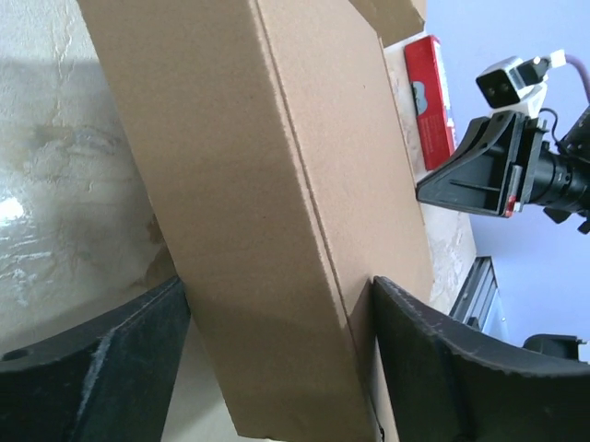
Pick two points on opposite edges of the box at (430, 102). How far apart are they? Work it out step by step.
Physical span ~ 4.8 cm
Edge pixels: (415, 105), (449, 99)
Span in pixels = sqrt((449 - 415)**2 + (105 - 99)**2) = 35 px
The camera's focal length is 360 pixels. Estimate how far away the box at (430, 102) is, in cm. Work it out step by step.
Depth = focal length * physical span / span in pixels = 360 * 4.8 / 35 = 49.4 cm
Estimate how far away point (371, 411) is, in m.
0.119
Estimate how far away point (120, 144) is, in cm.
19.0
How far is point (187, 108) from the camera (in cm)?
10.7
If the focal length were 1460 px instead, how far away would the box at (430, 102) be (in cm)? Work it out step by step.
Depth = focal length * physical span / span in pixels = 1460 * 4.8 / 35 = 200.2 cm
